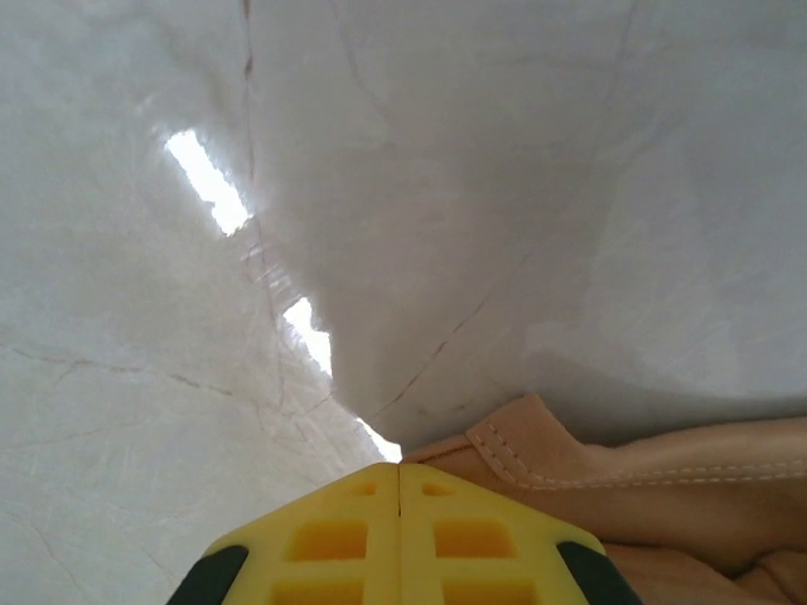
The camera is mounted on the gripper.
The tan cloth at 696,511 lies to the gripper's right.
